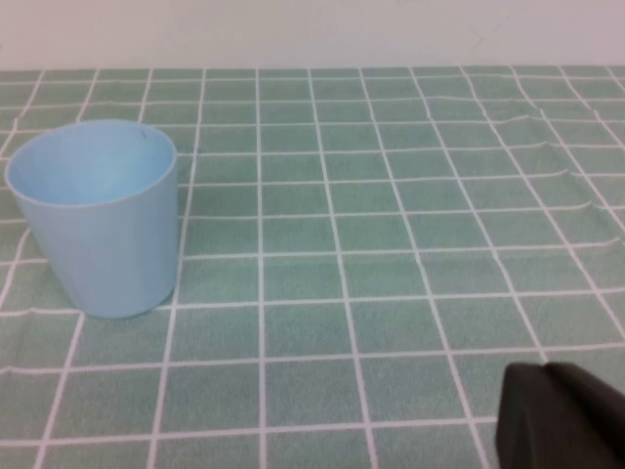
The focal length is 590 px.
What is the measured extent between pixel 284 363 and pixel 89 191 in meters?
0.144

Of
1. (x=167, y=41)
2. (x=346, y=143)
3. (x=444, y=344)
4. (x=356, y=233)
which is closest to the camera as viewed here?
(x=444, y=344)

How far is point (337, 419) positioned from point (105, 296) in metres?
0.133

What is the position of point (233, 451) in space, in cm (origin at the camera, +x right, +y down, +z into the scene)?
(-3.2, 9.4, 26.6)

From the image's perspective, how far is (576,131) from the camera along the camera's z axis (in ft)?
1.617

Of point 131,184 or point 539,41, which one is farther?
point 539,41

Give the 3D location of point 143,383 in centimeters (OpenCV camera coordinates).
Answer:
(-7.9, 7.0, 29.2)

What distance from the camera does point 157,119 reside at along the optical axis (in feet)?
1.607

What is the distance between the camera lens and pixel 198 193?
41.5 cm

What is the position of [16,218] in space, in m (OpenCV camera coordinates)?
(-0.186, -0.015, 0.384)

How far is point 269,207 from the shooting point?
405 mm

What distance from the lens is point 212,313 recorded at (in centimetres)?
32.8

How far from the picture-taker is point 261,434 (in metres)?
0.273

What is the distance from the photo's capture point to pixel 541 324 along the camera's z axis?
33.0 cm

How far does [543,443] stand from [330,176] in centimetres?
36.1

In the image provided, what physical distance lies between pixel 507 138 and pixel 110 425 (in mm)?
369

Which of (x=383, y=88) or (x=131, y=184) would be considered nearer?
(x=131, y=184)

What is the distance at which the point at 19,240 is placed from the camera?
1.206 ft

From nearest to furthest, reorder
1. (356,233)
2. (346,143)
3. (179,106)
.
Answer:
(356,233), (346,143), (179,106)

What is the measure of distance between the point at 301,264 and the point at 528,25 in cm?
36.2

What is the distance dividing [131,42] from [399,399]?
41.5cm

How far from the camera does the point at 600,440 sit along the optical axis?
8.5 cm
